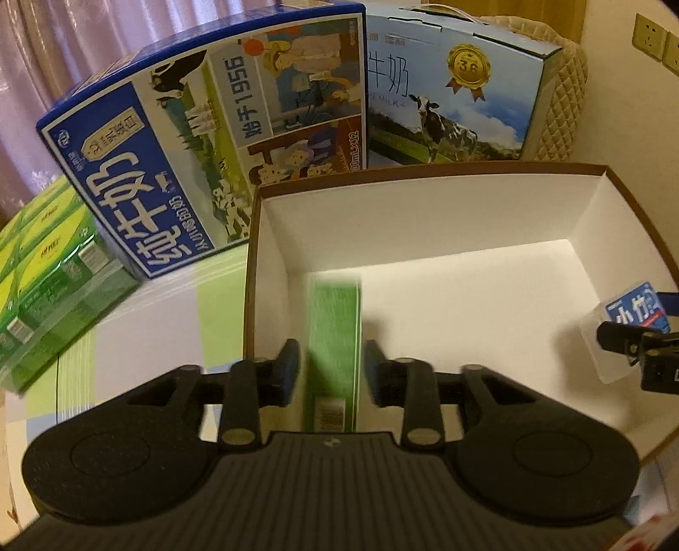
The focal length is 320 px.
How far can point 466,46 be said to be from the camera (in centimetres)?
22.1

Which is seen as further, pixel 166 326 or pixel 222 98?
pixel 166 326

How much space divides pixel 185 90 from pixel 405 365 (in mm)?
234

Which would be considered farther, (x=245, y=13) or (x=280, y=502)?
(x=245, y=13)

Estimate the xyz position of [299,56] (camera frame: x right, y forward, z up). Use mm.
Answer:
(-25, 205, 167)

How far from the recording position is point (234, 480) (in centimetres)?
4.6

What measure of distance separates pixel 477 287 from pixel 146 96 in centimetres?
33.7

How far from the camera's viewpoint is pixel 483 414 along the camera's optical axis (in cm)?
6.5

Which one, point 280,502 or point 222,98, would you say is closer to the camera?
point 280,502

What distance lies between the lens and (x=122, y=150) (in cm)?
20.4

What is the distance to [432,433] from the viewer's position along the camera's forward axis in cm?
6.1

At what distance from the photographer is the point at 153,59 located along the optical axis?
0.163m

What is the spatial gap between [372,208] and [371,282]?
8.3 centimetres

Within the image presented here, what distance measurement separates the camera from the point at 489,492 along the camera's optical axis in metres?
0.041

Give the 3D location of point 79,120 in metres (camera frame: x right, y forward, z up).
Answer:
(-0.194, 0.164, 0.116)

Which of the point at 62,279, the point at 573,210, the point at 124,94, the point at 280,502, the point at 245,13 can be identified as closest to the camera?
the point at 280,502

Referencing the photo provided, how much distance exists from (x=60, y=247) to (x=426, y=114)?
43.2cm

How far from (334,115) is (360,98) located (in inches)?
1.12

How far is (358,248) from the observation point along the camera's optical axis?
0.947ft

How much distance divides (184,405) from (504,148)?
336mm

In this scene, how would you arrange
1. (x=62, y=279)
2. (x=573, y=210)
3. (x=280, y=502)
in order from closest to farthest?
(x=280, y=502) → (x=62, y=279) → (x=573, y=210)

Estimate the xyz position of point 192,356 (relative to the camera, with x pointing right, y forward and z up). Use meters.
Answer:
(-0.133, 0.274, -0.082)

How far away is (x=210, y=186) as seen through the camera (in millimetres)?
272
